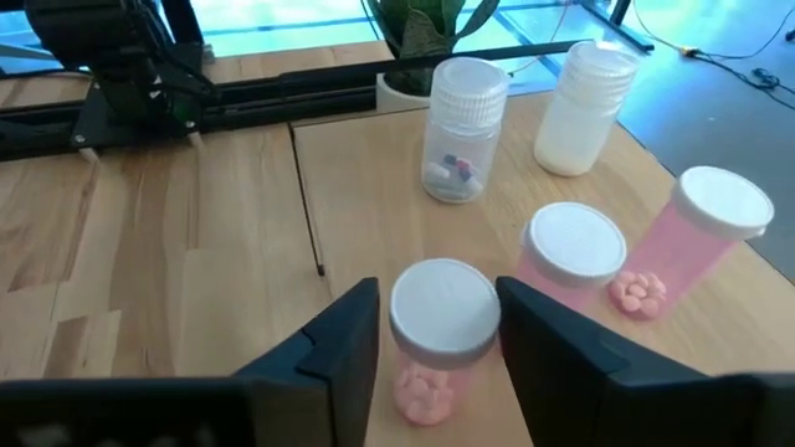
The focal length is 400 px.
If the robot exchanged the positions of the pink medicine bottle seen at <716, 215> and the white cap seen at <445, 304>, would the pink medicine bottle seen at <716, 215> appear on the left or right of the white cap seen at <445, 304>?
left
Which of the pink medicine bottle seen at <716, 215> or the white cap seen at <445, 304> would come nearer the other if slid leftward in the camera's view?
the pink medicine bottle
